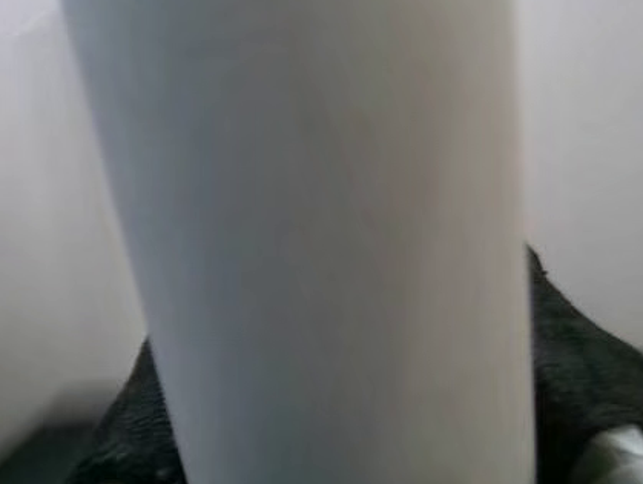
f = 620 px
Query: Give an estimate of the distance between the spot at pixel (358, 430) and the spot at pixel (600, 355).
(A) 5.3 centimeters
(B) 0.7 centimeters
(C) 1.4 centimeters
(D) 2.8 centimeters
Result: (D) 2.8 centimeters
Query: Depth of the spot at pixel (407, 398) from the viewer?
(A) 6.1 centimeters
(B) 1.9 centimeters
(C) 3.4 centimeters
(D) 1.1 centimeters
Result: (A) 6.1 centimeters
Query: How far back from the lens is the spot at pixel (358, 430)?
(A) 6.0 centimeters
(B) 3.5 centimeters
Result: (A) 6.0 centimeters
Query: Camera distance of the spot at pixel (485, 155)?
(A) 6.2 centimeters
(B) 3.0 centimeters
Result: (A) 6.2 centimeters
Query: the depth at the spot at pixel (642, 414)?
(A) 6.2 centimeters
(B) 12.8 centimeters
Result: (A) 6.2 centimeters
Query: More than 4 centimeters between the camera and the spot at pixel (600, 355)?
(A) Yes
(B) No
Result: (A) Yes
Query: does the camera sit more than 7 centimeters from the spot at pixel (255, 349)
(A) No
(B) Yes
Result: (A) No
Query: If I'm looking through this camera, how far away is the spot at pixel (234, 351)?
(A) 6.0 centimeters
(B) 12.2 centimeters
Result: (A) 6.0 centimeters
